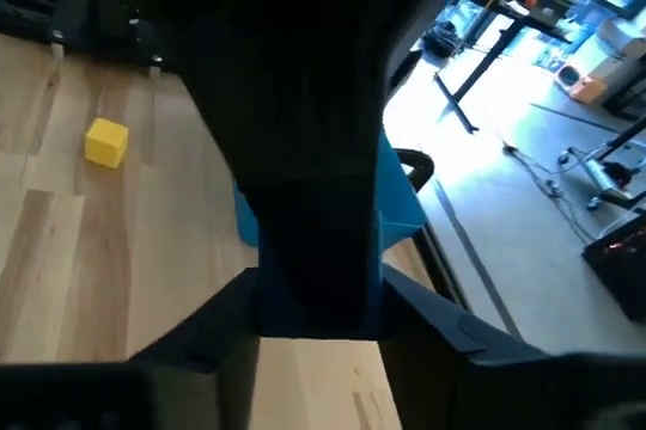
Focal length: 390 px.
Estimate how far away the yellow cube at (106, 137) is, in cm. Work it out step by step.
True size ≈ 4.0 cm
Edge pixels: (99, 162), (112, 122)
Size in the image = sqrt((112 - 99)^2 + (162 - 122)^2) = 42 px
Distance from the camera = focal length * true size / size in the image = 390 * 4.0 / 42 = 37.1 cm
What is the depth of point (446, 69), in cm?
336.2
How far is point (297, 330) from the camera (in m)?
0.091
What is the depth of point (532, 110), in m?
3.604
